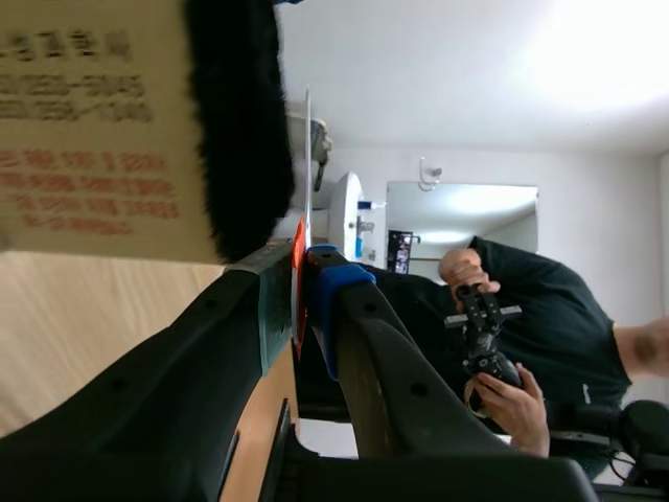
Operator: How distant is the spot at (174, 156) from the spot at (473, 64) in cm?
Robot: Around 175.8 centimetres.
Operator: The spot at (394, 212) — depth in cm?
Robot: Around 290.5 centimetres.
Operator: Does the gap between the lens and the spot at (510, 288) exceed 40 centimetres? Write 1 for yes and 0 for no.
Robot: 1
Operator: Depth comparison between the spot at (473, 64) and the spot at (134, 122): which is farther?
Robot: The spot at (473, 64).
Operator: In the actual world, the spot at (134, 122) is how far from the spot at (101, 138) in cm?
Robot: Around 1.5 centimetres.
